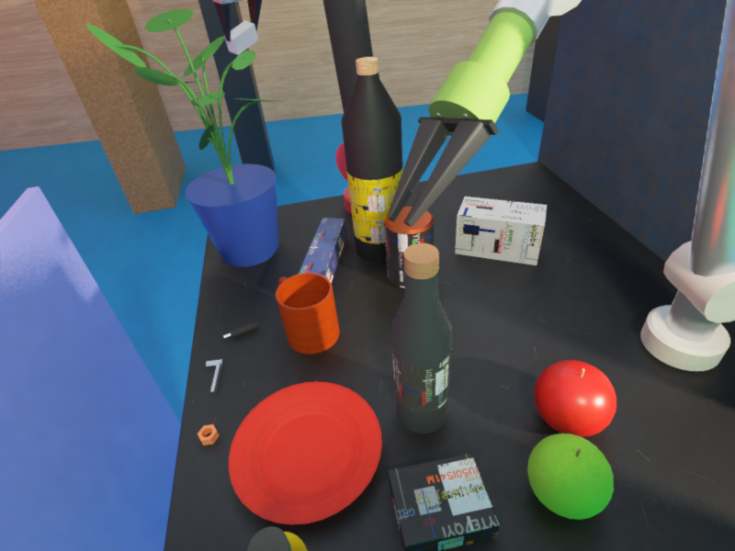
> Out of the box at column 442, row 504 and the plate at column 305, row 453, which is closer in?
box
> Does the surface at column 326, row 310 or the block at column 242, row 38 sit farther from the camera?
block at column 242, row 38
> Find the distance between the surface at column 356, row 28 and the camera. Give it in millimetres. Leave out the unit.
699
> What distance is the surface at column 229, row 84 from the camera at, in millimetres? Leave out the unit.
2439
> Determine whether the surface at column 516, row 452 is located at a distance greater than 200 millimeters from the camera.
Yep
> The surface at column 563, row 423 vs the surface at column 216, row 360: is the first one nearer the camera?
Yep
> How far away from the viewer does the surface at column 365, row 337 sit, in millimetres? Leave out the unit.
628
